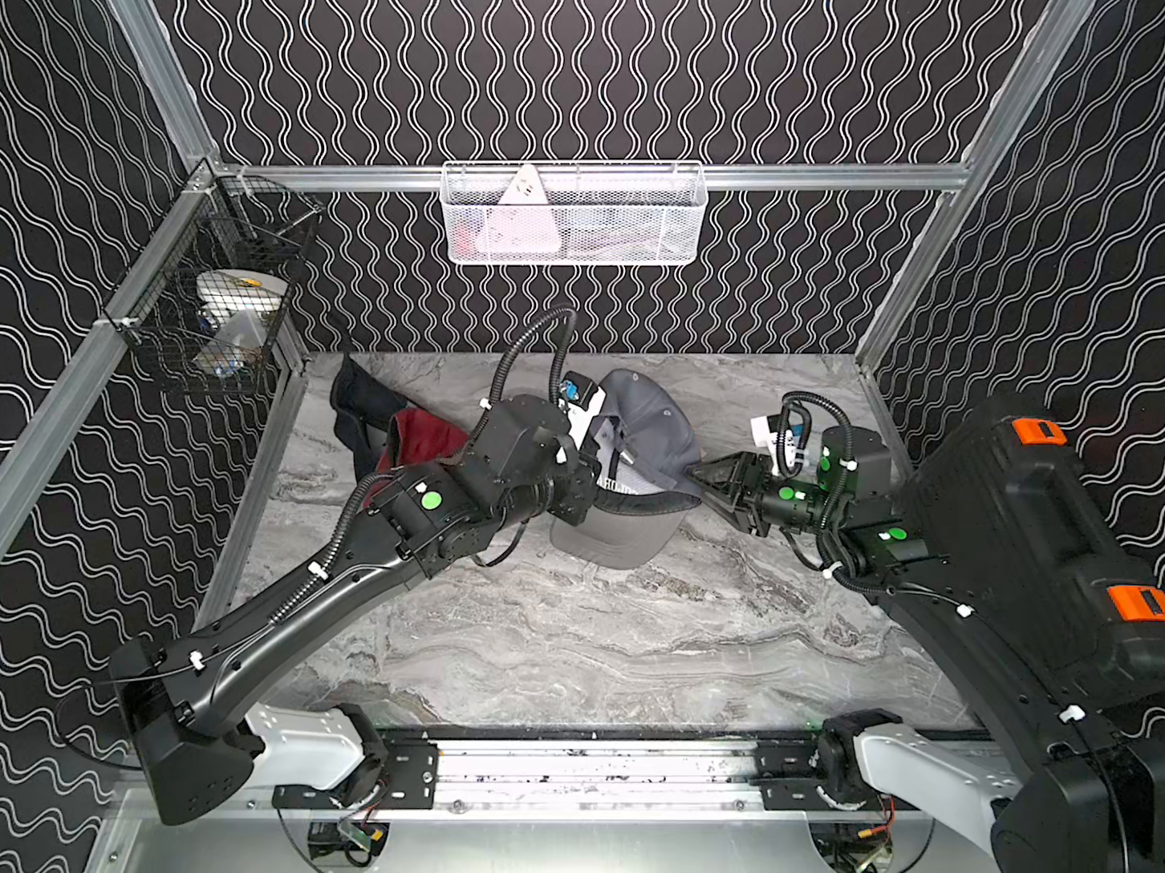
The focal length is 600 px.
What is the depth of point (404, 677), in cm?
84.4
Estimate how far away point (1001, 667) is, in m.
0.47
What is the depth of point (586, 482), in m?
0.59
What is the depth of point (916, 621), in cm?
53.1
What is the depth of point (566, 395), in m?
0.57
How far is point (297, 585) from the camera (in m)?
0.44
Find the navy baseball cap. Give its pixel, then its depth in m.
(363, 404), 1.073 m
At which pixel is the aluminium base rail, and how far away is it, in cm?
(710, 788), 76.3 cm
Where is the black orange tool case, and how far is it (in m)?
(1009, 491), 0.760 m
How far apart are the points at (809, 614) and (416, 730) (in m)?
0.59
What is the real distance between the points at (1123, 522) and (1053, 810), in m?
0.46
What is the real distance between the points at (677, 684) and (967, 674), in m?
0.42
